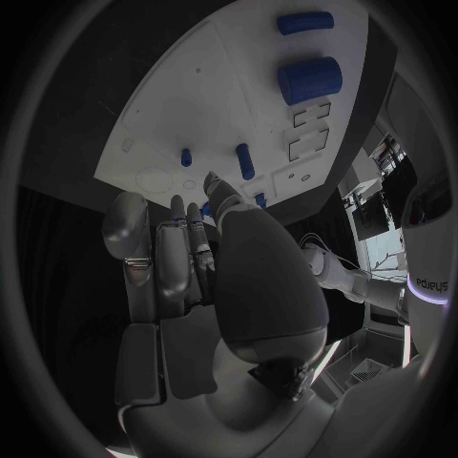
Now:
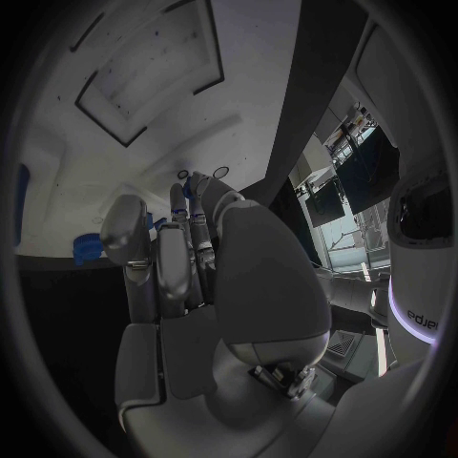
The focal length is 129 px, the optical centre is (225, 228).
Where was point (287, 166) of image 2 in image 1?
[338, 178]
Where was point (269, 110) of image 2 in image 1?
[333, 151]
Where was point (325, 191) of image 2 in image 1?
[372, 203]
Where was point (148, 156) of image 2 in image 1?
[284, 165]
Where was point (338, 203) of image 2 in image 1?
[383, 218]
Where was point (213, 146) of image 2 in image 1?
[308, 165]
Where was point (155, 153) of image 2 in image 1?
[287, 164]
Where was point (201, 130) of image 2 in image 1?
[307, 159]
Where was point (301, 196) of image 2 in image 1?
[348, 207]
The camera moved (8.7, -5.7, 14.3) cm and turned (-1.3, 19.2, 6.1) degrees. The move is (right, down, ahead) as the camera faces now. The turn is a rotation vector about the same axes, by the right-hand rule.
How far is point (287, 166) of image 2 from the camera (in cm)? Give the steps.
Match in image 1: (338, 178)
Lens distortion: too large to triangulate
Depth ~ 25.0 cm
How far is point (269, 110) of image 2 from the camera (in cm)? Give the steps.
Match in image 1: (333, 151)
Lens distortion: too large to triangulate
Depth ~ 9.9 cm
